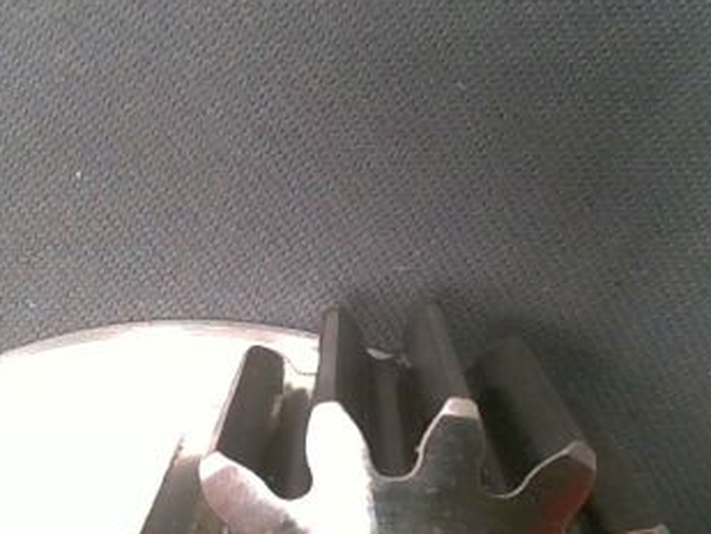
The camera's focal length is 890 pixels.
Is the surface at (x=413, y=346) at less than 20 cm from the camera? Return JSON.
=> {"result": true}
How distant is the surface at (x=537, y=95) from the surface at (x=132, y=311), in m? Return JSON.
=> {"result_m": 0.055}
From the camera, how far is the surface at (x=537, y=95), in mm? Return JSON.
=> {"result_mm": 103}
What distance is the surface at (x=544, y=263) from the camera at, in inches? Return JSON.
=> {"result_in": 4.2}
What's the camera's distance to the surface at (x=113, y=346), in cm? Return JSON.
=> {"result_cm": 10.3}
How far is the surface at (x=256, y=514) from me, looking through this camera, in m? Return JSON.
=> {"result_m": 0.067}
